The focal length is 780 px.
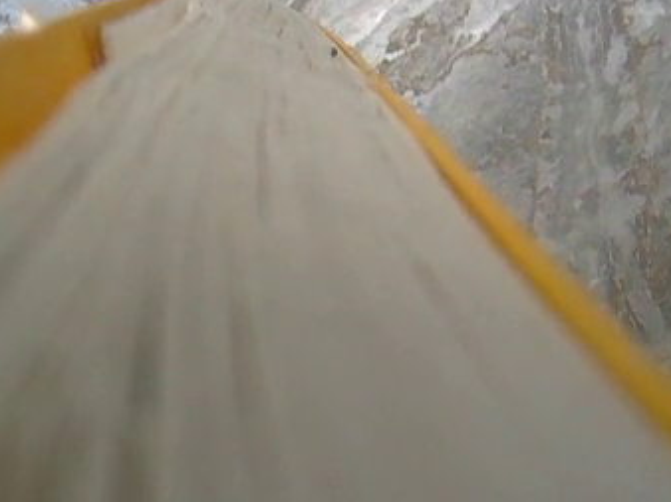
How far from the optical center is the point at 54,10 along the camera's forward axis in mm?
592

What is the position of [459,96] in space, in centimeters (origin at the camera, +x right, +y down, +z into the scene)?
(5.1, -6.4, 33.9)

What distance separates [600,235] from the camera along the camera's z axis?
0.883 ft

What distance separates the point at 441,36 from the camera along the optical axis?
0.358 metres

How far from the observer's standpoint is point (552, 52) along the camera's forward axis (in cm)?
30.7

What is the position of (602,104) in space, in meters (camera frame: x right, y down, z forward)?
(0.091, -0.050, 0.285)

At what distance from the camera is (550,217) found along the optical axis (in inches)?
11.27

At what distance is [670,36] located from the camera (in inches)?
10.75

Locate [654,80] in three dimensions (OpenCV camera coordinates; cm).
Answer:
(10.3, -5.5, 27.2)

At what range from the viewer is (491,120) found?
32.1 cm

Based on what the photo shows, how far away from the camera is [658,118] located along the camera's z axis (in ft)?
0.875

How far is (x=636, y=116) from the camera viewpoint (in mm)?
273
